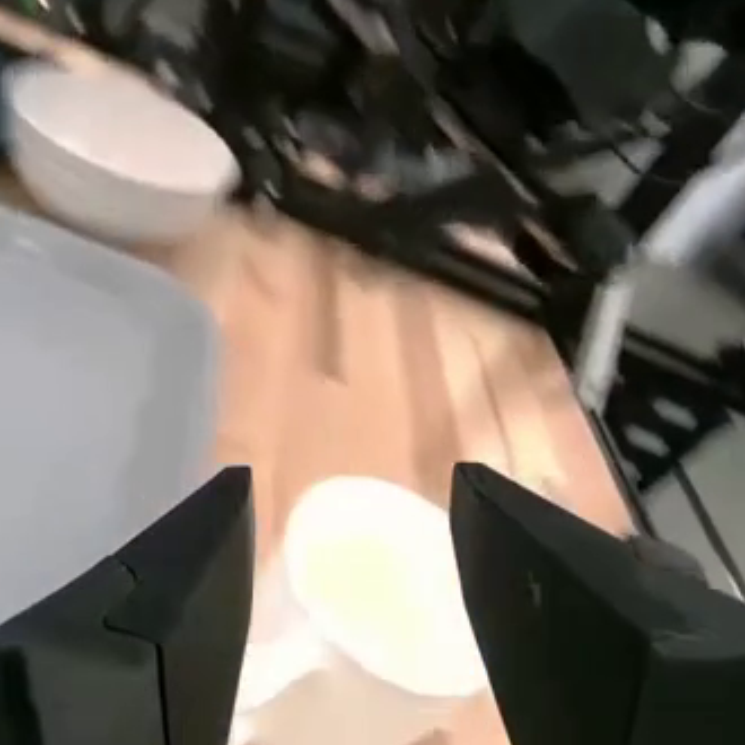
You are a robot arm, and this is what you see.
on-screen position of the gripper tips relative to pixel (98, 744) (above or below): above
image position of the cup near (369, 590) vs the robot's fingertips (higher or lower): lower
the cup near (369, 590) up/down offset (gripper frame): 10 cm down
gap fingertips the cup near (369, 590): 15 cm
